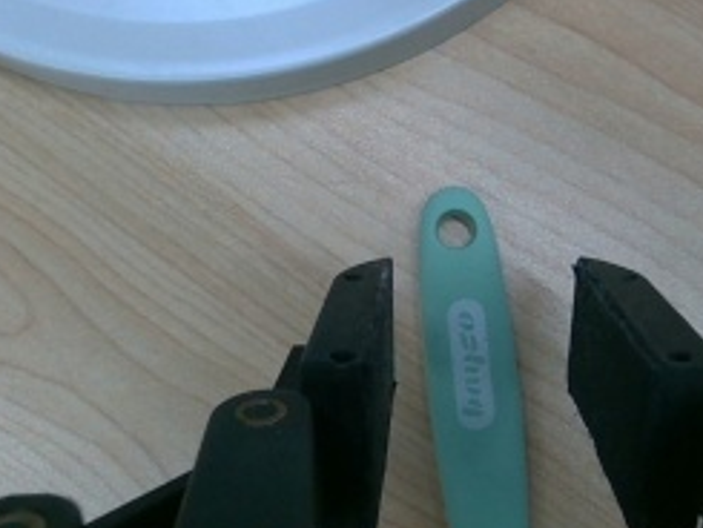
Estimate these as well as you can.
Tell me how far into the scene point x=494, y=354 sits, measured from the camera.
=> 12.1 cm
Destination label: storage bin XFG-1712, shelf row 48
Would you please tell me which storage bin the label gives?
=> XFG-1712
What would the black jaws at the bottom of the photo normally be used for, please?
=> Gripping and picking up objects
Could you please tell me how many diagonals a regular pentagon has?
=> A regular pentagon has five diagonals.
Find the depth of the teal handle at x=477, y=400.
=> 12.0 cm
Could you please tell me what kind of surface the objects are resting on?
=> A light wood-grain surface
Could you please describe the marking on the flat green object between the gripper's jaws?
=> A pale rounded label with lettering
